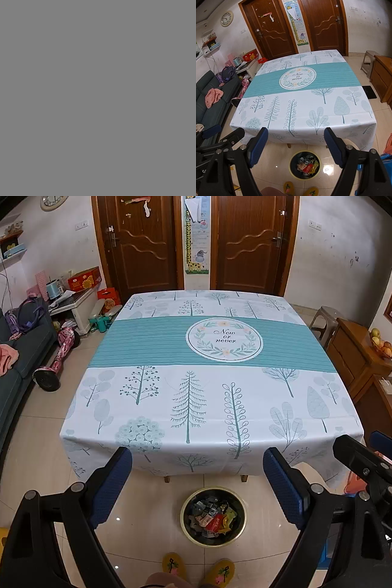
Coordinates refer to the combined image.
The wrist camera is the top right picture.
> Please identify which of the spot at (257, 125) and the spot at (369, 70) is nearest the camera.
spot at (257, 125)
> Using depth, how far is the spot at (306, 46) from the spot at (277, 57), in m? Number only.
0.9
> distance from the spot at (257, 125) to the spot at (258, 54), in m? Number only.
2.2
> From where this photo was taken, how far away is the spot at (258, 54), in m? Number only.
2.1
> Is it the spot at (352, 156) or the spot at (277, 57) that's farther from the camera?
spot at (277, 57)
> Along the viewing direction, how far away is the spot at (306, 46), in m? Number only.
1.9
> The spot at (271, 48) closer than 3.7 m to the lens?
yes
